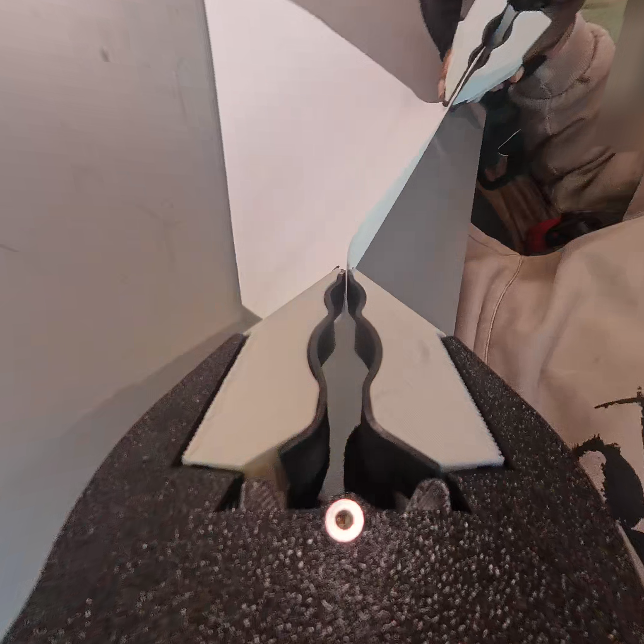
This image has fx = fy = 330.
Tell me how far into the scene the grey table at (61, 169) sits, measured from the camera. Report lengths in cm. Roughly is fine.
Somewhere near 13 cm.
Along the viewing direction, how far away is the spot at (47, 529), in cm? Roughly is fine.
It's roughly 11 cm from the lens.
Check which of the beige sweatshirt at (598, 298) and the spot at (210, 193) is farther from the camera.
The farther one is the beige sweatshirt at (598, 298).
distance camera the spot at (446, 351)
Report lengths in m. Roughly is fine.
Roughly 0.09 m.
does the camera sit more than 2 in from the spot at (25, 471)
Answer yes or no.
Yes.
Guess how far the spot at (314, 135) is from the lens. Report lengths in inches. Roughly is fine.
It's roughly 8 in from the lens.
